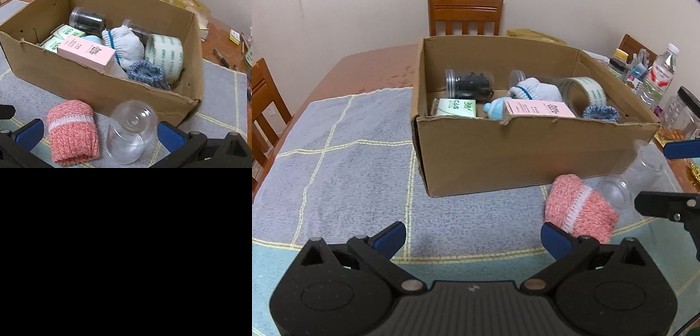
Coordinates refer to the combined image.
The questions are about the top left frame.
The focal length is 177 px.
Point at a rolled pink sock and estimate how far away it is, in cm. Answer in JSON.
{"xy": [72, 131], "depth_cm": 21.2}
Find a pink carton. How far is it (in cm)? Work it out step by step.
Pixel: (86, 53)
Edge pixels: (61, 42), (114, 63)
Size in the image = √((114 − 61)² + (63 − 42)²) = 57 px
True size ≈ 8.5 cm
Depth = focal length × true size / size in the image = 177 × 8.5 / 57 = 26.4 cm
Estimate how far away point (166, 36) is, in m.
0.272
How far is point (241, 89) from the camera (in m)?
0.309
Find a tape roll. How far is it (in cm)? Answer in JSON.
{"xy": [164, 55], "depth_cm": 25.3}
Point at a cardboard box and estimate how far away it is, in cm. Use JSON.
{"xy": [64, 77], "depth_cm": 22.0}
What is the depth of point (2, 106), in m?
0.180
